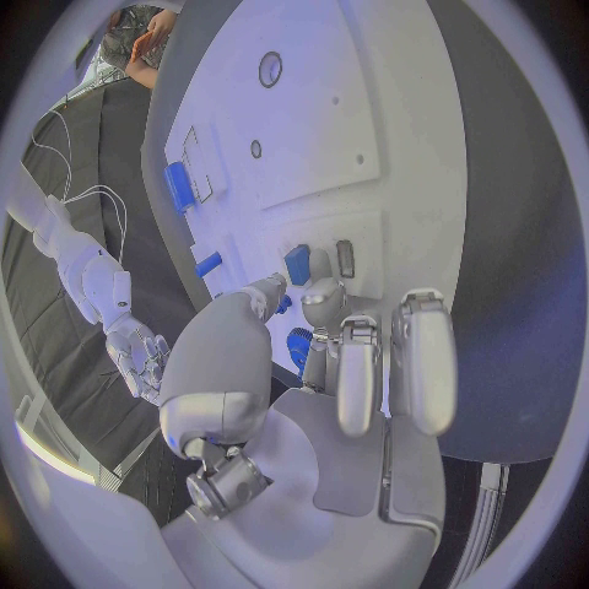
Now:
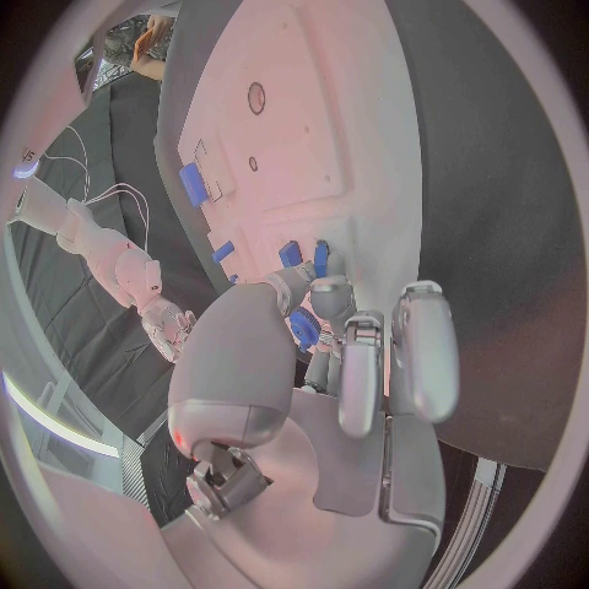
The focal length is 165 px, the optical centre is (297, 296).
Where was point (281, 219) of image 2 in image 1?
[286, 218]
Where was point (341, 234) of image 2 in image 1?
[372, 232]
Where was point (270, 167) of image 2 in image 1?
[280, 150]
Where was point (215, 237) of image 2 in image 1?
[199, 248]
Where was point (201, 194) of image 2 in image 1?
[187, 197]
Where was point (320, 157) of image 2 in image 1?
[352, 134]
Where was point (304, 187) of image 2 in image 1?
[326, 171]
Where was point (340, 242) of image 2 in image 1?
[369, 242]
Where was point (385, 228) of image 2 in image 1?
[425, 225]
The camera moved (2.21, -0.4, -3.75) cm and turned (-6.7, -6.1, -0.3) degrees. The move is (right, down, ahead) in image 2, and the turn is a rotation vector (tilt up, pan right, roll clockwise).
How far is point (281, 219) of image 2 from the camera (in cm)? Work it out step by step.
In image 1: (286, 218)
Lens distortion: too large to triangulate
Depth by eye: about 16.7 cm
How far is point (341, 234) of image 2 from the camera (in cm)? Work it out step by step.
In image 1: (372, 232)
Lens distortion: too large to triangulate
Depth by eye: about 12.2 cm
